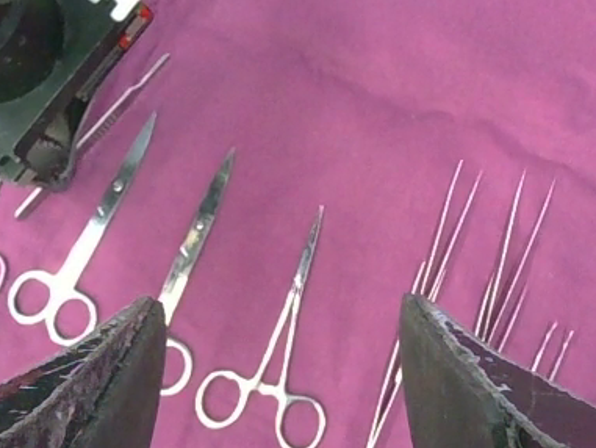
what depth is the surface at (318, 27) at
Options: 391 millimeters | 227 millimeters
391 millimeters
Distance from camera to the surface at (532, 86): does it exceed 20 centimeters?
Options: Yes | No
Yes
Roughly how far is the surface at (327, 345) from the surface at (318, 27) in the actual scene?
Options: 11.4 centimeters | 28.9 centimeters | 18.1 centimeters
18.1 centimeters
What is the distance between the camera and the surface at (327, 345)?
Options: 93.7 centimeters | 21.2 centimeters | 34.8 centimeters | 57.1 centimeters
34.8 centimeters
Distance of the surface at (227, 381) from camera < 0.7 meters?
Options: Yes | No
Yes
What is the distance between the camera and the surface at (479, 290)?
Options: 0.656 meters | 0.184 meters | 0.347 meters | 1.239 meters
0.347 meters
